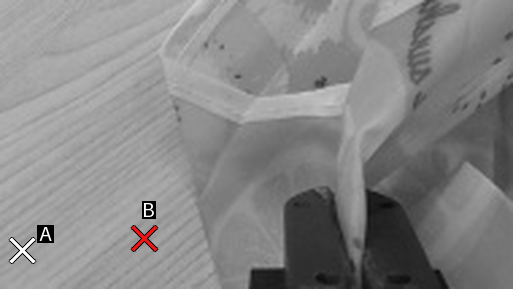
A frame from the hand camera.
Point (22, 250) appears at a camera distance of 14.3 centimetres.
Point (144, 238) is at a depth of 13.7 centimetres.
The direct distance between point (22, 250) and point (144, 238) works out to 3.1 centimetres.
